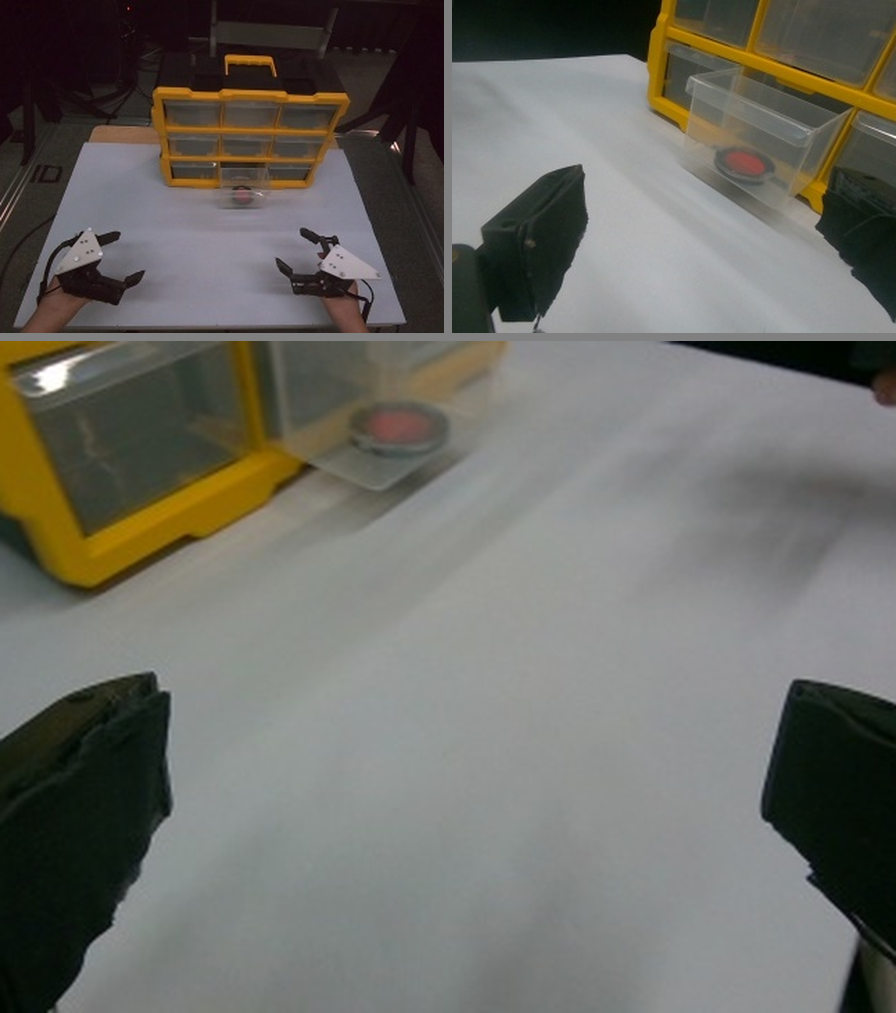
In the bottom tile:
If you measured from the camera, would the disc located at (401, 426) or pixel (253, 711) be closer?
pixel (253, 711)
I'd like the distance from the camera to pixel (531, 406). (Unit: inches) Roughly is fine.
18 inches
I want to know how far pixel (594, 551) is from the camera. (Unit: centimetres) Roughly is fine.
34 centimetres
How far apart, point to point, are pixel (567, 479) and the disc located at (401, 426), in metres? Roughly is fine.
0.13 metres
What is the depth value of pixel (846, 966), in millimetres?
197 millimetres
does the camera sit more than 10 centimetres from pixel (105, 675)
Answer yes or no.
yes
